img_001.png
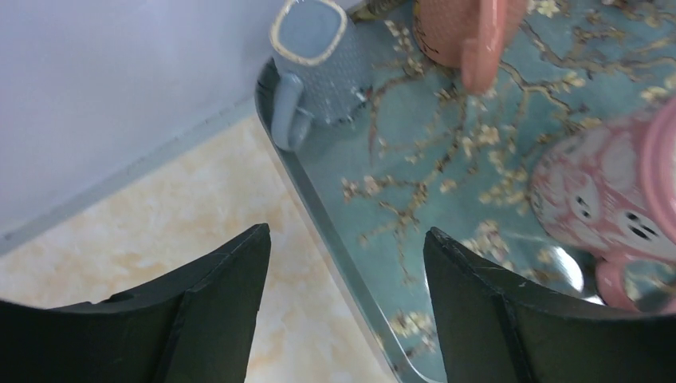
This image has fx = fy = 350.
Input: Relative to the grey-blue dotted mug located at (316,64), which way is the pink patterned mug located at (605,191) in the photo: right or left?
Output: right
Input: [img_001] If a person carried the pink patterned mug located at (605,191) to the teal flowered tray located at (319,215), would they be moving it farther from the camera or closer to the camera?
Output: farther
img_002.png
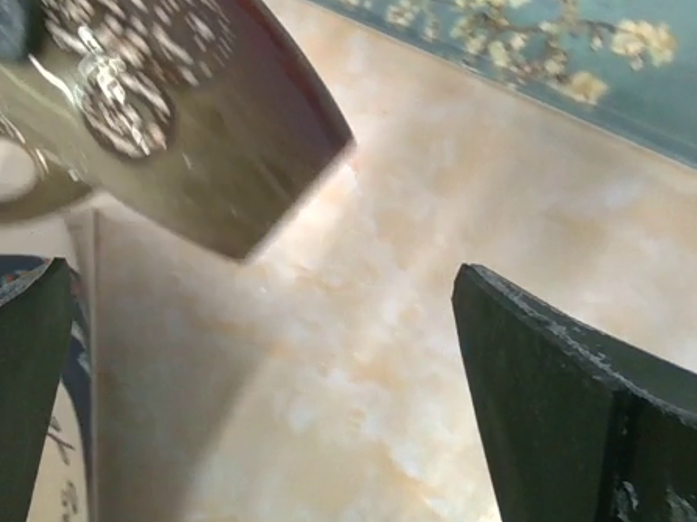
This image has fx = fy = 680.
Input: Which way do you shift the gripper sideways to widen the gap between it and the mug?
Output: right
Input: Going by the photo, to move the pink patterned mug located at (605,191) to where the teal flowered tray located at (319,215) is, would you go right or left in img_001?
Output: left
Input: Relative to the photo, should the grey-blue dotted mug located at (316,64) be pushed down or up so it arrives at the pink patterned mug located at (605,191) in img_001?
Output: down
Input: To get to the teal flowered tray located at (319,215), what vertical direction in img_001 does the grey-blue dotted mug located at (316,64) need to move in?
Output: down
